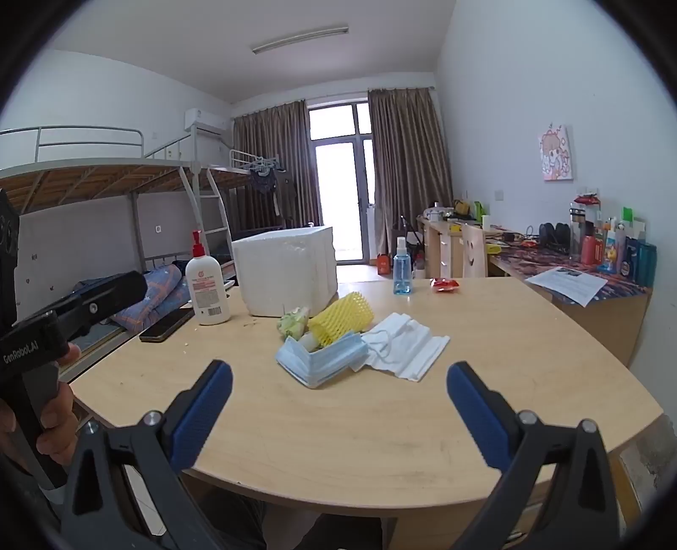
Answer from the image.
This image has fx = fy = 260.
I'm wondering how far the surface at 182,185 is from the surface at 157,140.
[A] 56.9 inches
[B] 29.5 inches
B
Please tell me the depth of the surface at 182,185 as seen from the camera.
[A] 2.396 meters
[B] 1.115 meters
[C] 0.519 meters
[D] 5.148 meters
A
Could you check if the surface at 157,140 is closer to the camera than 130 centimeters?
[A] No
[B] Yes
A
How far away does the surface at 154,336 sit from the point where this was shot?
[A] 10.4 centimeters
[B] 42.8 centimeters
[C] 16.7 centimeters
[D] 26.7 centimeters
B
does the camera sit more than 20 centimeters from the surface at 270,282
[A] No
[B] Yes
B
